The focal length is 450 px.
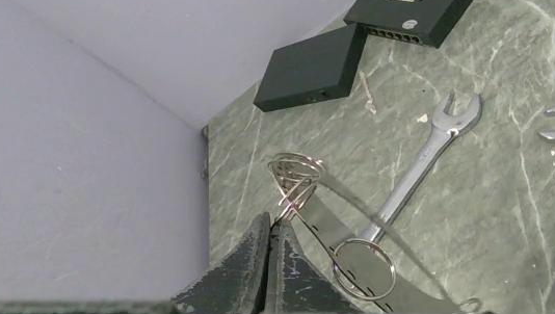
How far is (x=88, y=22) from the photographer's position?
65.2cm

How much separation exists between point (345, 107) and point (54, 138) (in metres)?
0.351

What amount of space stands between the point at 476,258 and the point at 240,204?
1.073 ft

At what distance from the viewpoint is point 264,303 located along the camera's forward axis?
0.279 feet

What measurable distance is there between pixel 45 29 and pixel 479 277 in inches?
24.63

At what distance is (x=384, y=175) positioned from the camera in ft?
1.513

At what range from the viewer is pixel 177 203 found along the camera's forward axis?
64.9cm

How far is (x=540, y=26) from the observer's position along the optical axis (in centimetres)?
42.2

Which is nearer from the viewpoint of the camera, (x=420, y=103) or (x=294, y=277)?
(x=294, y=277)

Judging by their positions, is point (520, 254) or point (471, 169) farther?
point (471, 169)

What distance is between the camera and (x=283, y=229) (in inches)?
5.13

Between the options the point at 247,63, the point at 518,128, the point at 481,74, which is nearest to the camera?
the point at 518,128

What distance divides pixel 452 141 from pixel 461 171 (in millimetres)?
35

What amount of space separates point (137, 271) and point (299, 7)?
0.427 m

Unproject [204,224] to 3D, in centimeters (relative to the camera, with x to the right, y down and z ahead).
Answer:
(-10.8, 10.0, 66.8)

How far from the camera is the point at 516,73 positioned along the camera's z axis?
416 mm

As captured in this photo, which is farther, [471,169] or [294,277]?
[471,169]

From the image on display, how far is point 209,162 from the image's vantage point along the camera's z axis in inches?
28.24

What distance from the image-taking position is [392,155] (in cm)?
46.8

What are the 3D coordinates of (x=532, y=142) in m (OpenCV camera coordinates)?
(0.216, -0.012, 0.370)

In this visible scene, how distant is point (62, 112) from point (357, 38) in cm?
38.6

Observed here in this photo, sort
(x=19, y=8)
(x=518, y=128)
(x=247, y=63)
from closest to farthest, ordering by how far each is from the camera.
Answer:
(x=518, y=128), (x=19, y=8), (x=247, y=63)

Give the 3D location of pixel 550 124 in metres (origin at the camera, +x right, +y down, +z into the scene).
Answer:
(0.230, -0.028, 0.368)
